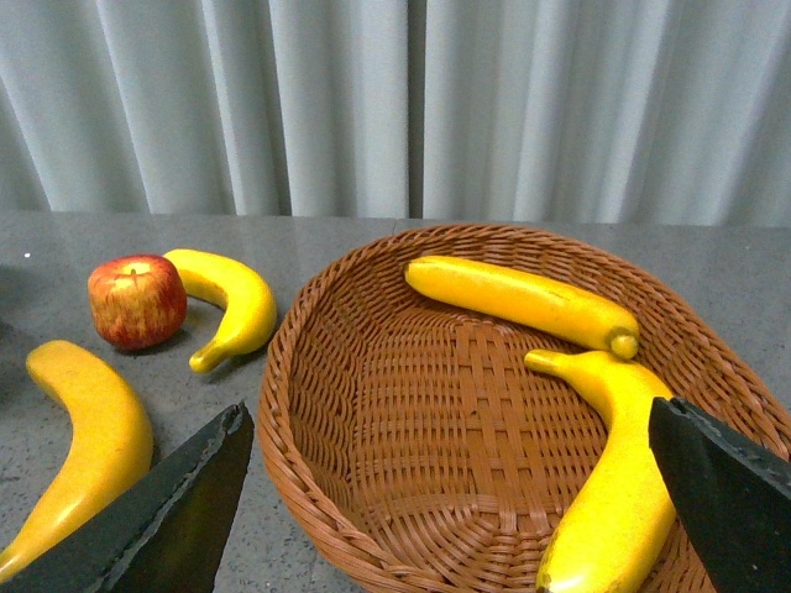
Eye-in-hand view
The vertical component of the apple basket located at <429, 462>'s offset from the gripper axis, in the wrist image, is 14.4 cm down.
Measured from the fingertips in the gripper frame, the long banana located at <611, 534> lies 7.5 cm to the right, 10.2 cm down and 4.3 cm forward.
Measured sideways from the fingers, the position of the red apple is 19.8 cm to the left.
